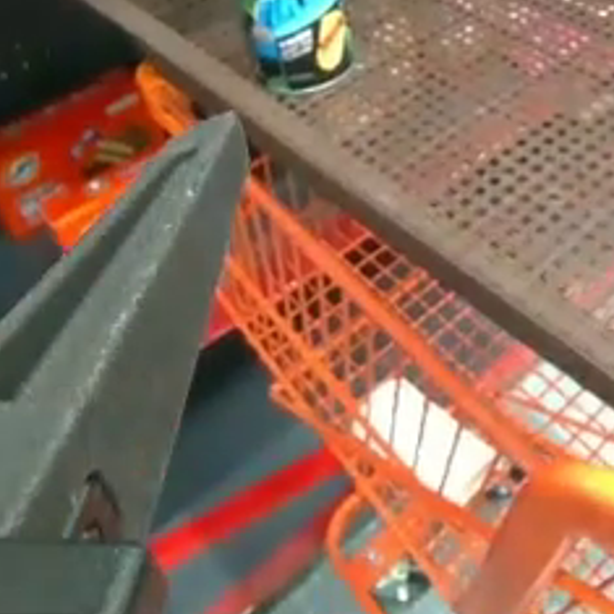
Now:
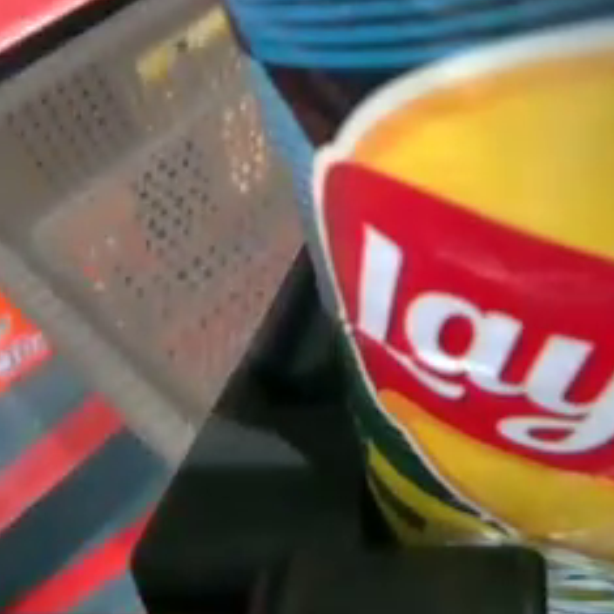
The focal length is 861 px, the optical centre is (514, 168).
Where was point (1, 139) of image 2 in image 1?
out of view
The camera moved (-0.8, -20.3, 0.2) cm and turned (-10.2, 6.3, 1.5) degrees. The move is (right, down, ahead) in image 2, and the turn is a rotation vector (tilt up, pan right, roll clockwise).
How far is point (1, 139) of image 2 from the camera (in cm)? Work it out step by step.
Match in image 1: out of view, so can't triangulate
Depth ≈ 49.1 cm
